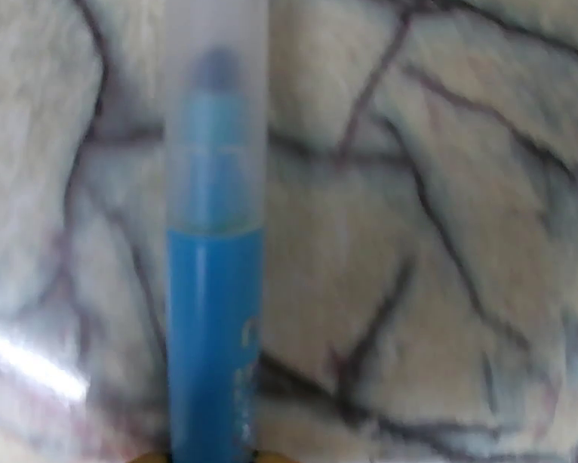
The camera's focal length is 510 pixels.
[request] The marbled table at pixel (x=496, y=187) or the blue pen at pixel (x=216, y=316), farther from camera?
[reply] the marbled table
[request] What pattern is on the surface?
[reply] Dark marble-like veins
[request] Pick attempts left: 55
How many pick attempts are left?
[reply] There are 55 pick attempts left.
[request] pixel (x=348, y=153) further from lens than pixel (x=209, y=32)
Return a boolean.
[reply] true
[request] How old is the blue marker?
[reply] The photo can't show how old the marker is.
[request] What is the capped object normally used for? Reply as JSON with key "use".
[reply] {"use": "writing or marking"}
